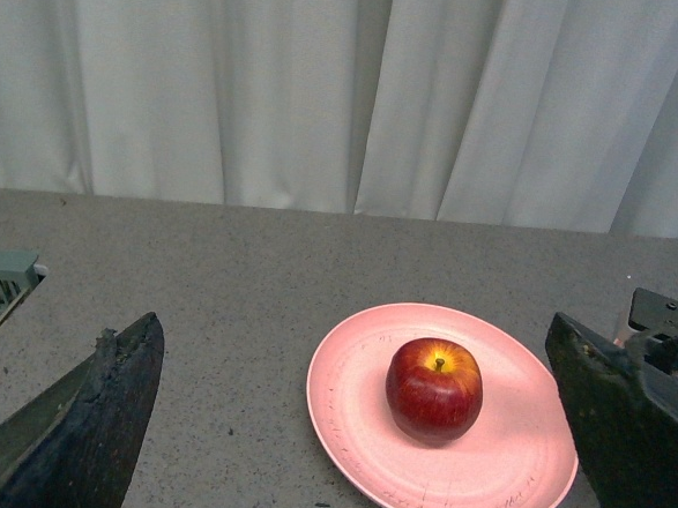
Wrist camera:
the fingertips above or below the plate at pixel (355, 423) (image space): above
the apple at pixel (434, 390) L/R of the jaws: right
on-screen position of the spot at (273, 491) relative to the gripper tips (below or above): below
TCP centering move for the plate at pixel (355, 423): right by 1.2 inches and down by 10.4 inches
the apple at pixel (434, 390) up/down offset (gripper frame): down by 8.1 inches
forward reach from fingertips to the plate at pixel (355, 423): 7.3 inches
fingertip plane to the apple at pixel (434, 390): 6.6 inches
